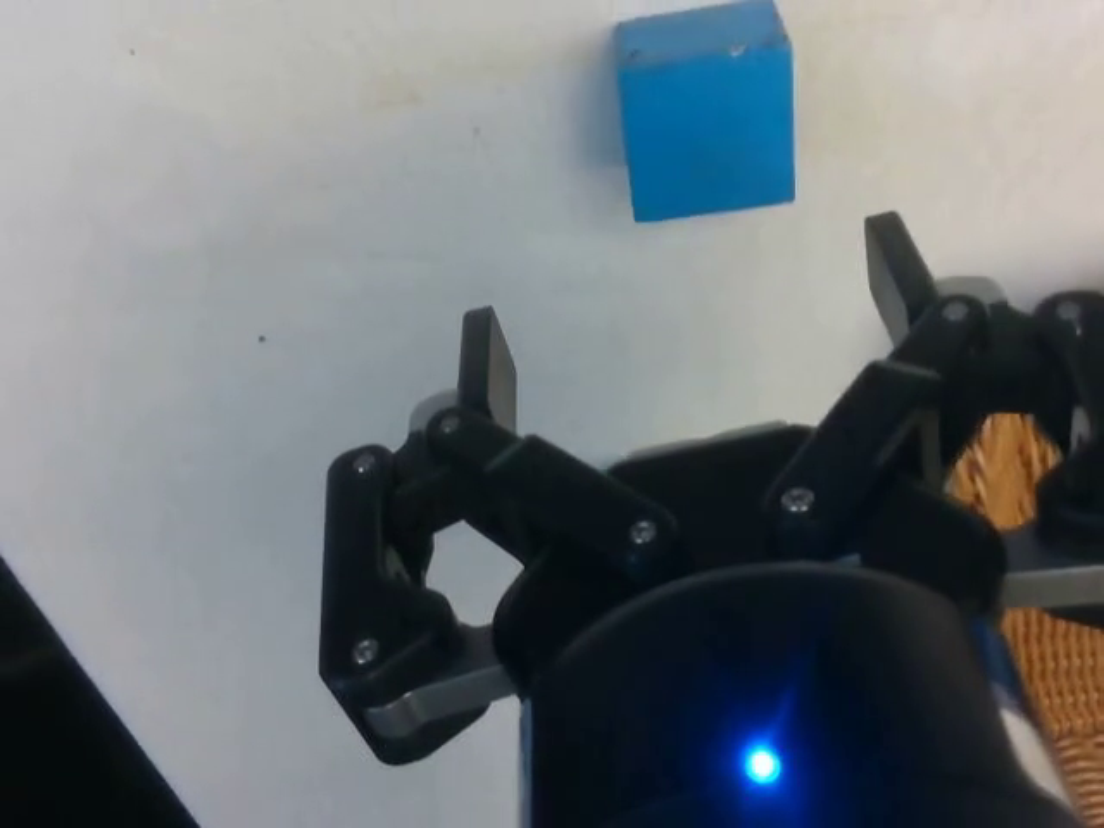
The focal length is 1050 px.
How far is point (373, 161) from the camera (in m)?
0.37
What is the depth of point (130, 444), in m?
0.46
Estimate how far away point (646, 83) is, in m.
0.30
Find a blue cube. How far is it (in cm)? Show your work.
Location: (708, 107)
Endpoints: (622, 121), (794, 98)
Apparent span = sqrt((794 - 622)^2 + (121 - 98)^2) = 174 px
Actual span ≈ 5.0 cm
Distance = focal length * actual span / apparent span = 1050 * 5.0 / 174 = 30.2 cm
